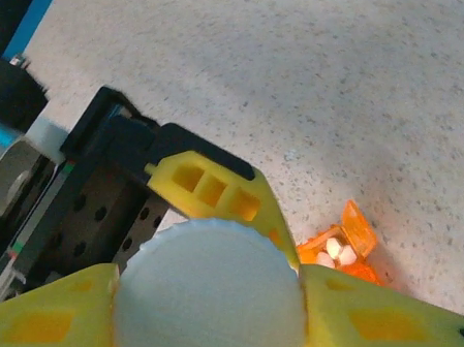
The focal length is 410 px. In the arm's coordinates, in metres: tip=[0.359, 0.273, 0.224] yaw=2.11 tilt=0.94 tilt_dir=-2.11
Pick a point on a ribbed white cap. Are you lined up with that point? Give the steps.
Ribbed white cap: pixel (208, 304)
Going straight down, the gripper lands at: (210, 287)
Error right in the picture ≈ 0.007 m
Error up in the picture ≈ -0.003 m
Picture right, in the arm's axes = (cos(yaw), sin(yaw)) = (cos(2.11), sin(2.11)) = (-0.513, 0.858)
Picture up, in the arm's axes = (-sin(yaw), cos(yaw)) = (-0.858, -0.513)
Move = error right · picture right + error up · picture up = 0.007 · (-0.513, 0.858) + (-0.003) · (-0.858, -0.513) = (-0.001, 0.008) m
Target = tip + move = (0.359, 0.273) + (-0.001, 0.008) = (0.358, 0.281) m
Length of the move = √((-0.001)² + 0.008²) = 0.008 m
Lined up (within 0.02 m)? 0.008 < 0.02, so yes
